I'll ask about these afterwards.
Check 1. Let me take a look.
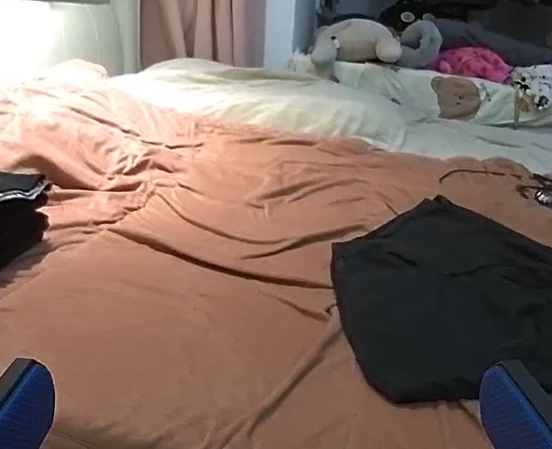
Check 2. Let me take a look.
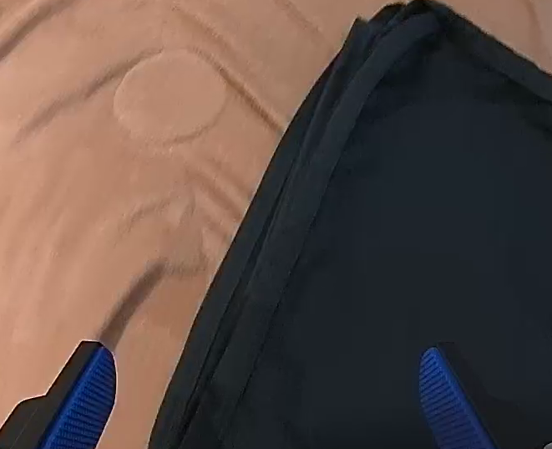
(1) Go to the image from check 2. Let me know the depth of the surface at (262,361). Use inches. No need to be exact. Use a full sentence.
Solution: In camera coordinates, the surface at (262,361) has a depth of 7 inches.
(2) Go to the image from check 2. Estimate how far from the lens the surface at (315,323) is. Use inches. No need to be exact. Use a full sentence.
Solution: In camera coordinates, the surface at (315,323) has a depth of 8 inches.
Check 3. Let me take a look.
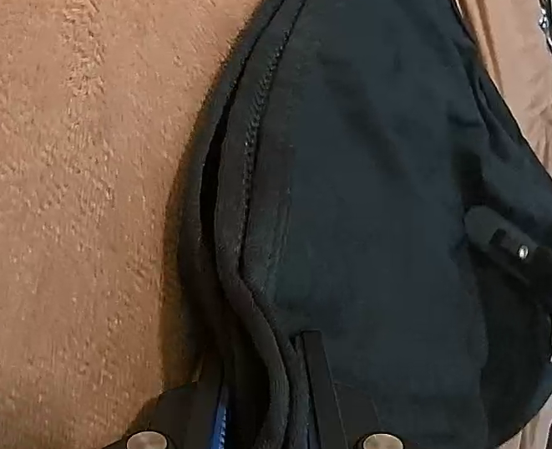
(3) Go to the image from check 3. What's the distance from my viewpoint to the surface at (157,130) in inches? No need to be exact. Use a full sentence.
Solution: From where the picture was taken, the surface at (157,130) is about 5 inches away.
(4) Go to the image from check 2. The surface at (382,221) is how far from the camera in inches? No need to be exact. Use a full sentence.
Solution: From where the picture was taken, the surface at (382,221) is about 8 inches away.
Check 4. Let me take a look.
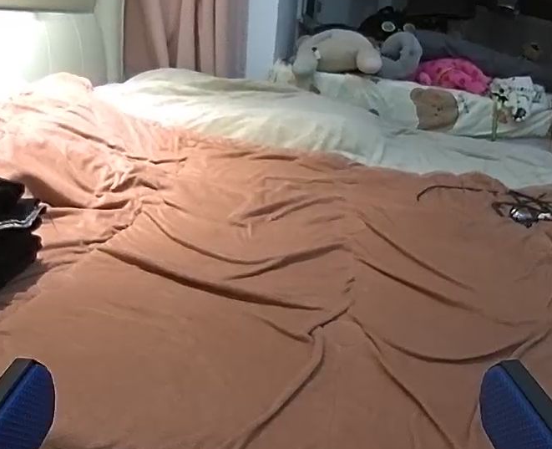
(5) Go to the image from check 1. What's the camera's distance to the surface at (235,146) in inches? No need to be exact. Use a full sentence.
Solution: The distance from the camera to the surface at (235,146) is 45 inches.
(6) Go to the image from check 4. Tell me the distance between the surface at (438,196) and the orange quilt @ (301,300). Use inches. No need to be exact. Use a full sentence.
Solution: The surface at (438,196) and the orange quilt @ (301,300) sit about 23 inches from each other.
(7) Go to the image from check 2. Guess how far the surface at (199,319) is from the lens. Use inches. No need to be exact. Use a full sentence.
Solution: The surface at (199,319) is at a depth of 8 inches.
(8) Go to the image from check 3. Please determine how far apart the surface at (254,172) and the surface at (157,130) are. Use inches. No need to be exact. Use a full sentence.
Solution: In the real scene, the surface at (254,172) and the surface at (157,130) are separated by 1 inch, point to point.
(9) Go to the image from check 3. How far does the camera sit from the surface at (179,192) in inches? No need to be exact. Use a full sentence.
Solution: In camera coordinates, the surface at (179,192) has a depth of 5 inches.
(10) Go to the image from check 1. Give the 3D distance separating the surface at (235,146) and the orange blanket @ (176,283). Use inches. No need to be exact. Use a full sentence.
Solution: distance from the surface at (235,146) to the orange blanket @ (176,283) is roughly 24 inches
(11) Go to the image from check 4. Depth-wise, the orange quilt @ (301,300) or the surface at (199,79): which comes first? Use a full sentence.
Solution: In the depth comparison of the orange quilt @ (301,300) and the surface at (199,79), the closer one is the orange quilt @ (301,300).
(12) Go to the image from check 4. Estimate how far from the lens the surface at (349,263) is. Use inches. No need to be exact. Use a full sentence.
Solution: The surface at (349,263) is at a depth of 31 inches.
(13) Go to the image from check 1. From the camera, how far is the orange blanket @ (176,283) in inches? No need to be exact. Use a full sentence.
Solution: The z-distance from the camera to the orange blanket @ (176,283) is 22 inches.
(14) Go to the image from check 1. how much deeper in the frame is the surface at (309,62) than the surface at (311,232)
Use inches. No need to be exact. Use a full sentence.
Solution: Measured from the camera, the surface at (309,62) sits behind the surface at (311,232) by 47 inches.
